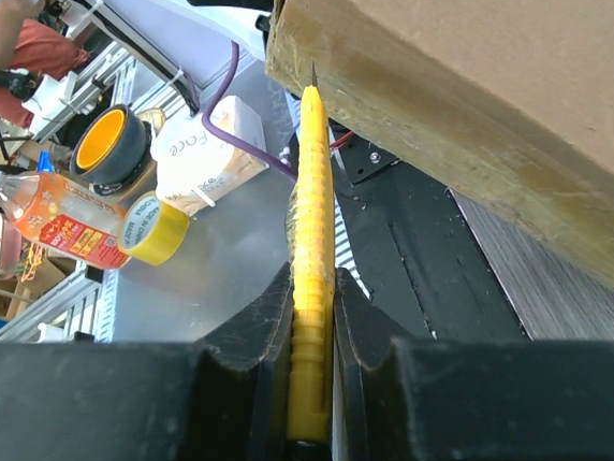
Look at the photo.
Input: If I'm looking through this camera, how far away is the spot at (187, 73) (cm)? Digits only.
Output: 71.9
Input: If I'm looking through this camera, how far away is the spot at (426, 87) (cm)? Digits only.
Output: 15.3
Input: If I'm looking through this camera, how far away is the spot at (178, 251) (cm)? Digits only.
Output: 55.9
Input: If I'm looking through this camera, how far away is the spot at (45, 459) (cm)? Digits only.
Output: 3.0
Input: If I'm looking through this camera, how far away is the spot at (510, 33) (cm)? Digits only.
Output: 14.9
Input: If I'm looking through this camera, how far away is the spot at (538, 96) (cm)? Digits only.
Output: 14.4
